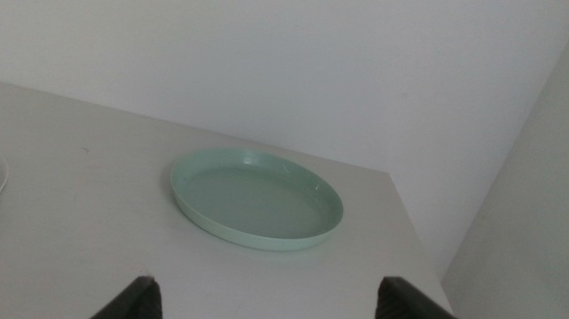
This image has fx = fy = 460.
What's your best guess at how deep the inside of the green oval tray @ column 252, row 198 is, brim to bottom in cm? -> 1.6
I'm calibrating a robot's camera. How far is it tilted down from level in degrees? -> 23
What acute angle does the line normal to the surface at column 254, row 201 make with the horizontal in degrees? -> 90
